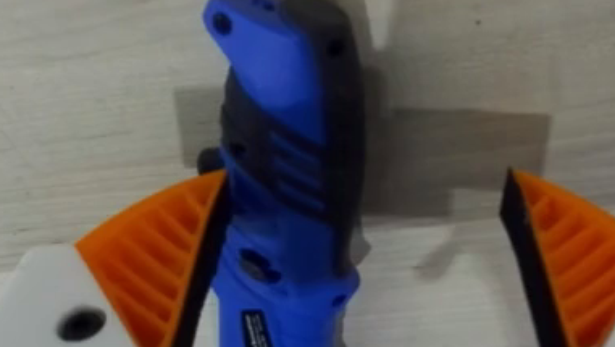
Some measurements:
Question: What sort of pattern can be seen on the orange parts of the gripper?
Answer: The orange parts have a row of parallel ridges or slats.

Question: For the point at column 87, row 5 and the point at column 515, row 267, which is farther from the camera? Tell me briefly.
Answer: Farther: the point at column 515, row 267

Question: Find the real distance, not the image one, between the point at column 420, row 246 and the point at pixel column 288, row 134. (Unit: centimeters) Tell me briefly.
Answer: ~8.6 cm

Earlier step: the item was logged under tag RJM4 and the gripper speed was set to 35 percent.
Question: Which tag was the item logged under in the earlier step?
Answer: RJM4

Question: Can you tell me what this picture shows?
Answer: A blue and black tool-like object lies on a pale, wood-look surface, with a gripper's orange ribbed fingers reaching in from the lower left and right.

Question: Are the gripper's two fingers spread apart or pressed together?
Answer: The two fingers are spread apart, with a wide gap between them.

